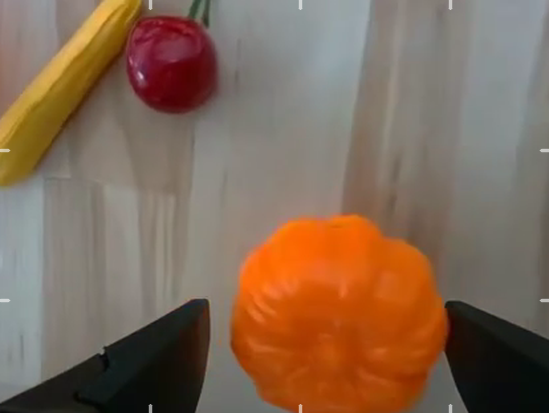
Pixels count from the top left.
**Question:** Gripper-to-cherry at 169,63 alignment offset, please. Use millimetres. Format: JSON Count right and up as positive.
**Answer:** {"right_mm": -38, "up_mm": 61}

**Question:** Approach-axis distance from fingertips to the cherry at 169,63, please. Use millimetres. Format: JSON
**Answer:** {"result_mm": 10}

